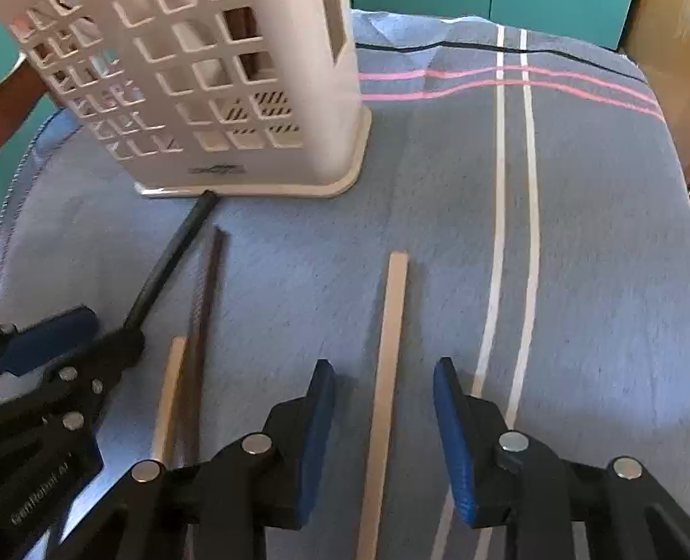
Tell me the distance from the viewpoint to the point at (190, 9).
8.8 centimetres, roughly.
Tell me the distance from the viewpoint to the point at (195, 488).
6.7 centimetres, roughly.
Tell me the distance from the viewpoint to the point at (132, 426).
13.4 centimetres, roughly.
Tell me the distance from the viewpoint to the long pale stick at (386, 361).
12.7 centimetres, roughly.
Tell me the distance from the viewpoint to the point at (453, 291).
13.3 centimetres, roughly.
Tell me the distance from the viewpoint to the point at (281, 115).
12.9 centimetres, roughly.
